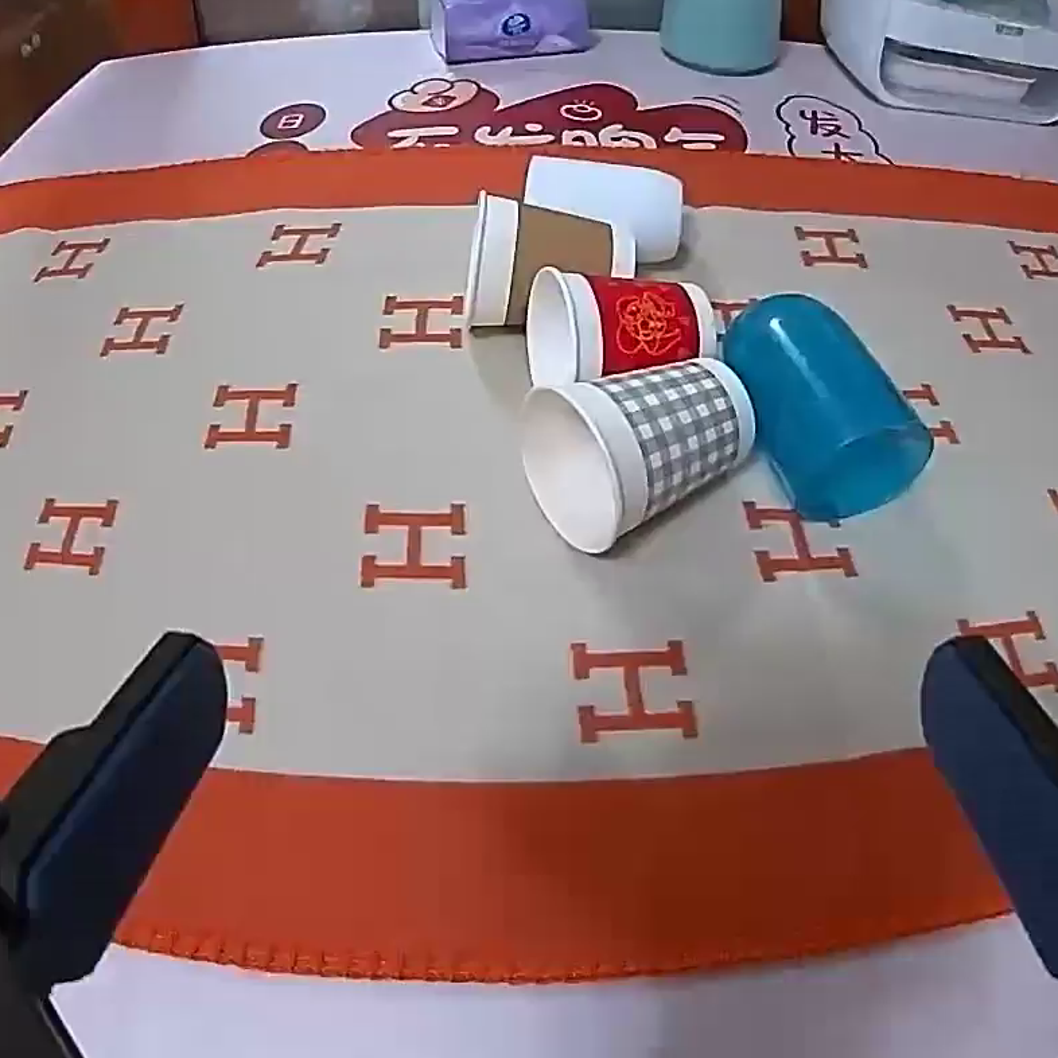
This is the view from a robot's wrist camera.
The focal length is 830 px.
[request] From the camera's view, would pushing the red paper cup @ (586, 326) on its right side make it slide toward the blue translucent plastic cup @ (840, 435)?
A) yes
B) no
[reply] B
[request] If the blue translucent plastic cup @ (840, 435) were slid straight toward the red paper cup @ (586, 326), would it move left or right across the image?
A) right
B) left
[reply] B
